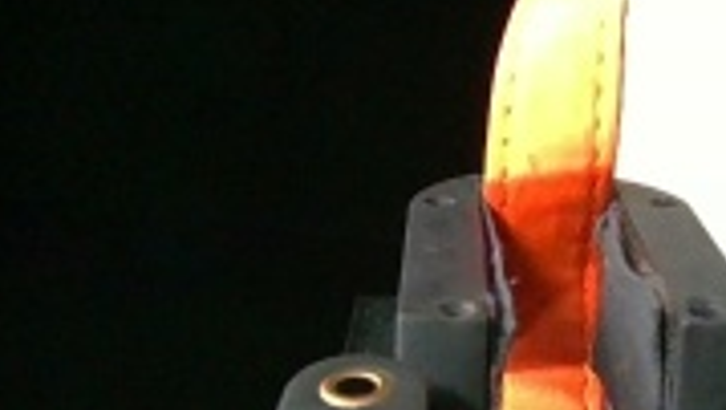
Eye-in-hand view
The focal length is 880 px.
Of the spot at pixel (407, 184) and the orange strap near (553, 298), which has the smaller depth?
orange strap near (553, 298)
